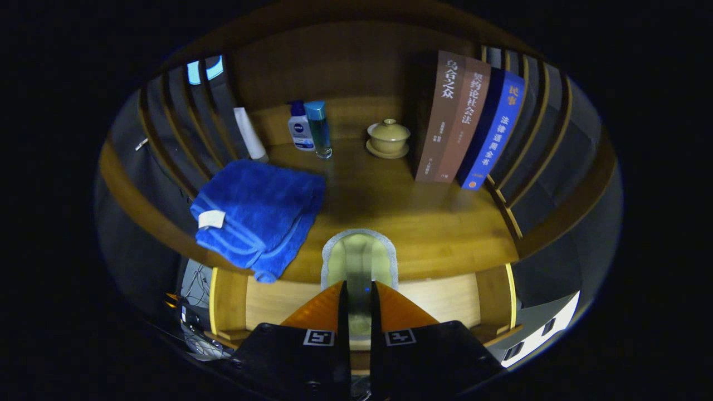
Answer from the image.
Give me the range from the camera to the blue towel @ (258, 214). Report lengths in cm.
around 20.3cm
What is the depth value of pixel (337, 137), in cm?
around 39.7cm
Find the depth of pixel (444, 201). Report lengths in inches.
around 11.2in
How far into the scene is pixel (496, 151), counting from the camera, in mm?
around 212mm
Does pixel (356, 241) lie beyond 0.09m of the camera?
yes
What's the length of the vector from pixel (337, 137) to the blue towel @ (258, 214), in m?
around 0.287m
